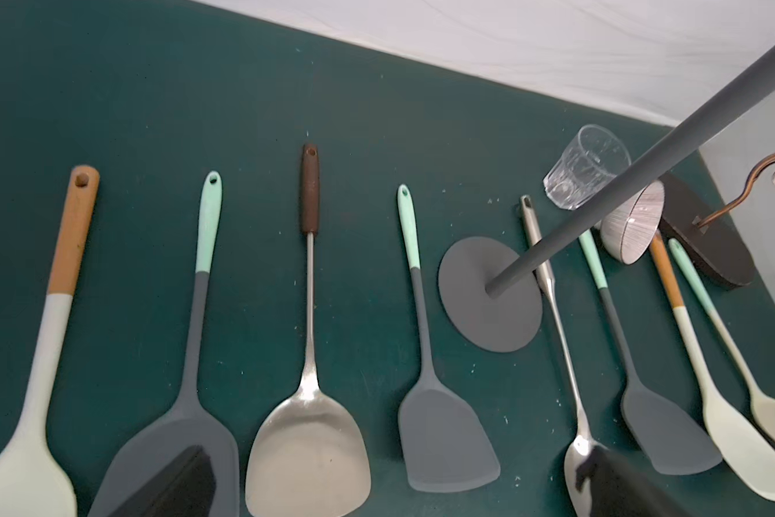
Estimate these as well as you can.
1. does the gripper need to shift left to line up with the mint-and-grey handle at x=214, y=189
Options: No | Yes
Yes
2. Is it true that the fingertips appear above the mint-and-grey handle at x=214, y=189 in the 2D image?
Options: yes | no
no
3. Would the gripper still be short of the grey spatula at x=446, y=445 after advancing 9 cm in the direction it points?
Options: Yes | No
Yes
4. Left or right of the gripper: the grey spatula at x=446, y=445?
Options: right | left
right
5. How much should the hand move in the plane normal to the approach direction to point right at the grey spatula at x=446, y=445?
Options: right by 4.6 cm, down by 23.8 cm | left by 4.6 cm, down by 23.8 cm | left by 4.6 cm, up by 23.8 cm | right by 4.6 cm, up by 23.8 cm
right by 4.6 cm, down by 23.8 cm
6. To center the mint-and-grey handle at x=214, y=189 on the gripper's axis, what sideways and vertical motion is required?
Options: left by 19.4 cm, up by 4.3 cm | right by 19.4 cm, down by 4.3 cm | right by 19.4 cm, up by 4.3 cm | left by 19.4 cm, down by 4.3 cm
left by 19.4 cm, down by 4.3 cm
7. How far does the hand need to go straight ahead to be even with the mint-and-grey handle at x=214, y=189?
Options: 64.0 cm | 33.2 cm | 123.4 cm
33.2 cm
